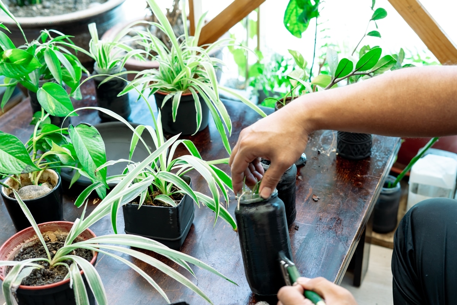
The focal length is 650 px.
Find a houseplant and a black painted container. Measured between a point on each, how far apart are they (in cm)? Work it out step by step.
Houseplant: pixel (165, 188), depth ≈ 110.9 cm
Black painted container: pixel (263, 241), depth ≈ 97.7 cm
Gap across the image ≈ 17.5 cm
Depth gap = 110.9 − 97.7 = 13.2 cm
Total distance = √(gap across the image² + depth gap²) = √(17.5² + 13.2²) = 21.9 cm
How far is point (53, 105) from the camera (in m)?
1.121
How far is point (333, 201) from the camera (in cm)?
122.6
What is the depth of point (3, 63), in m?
1.093
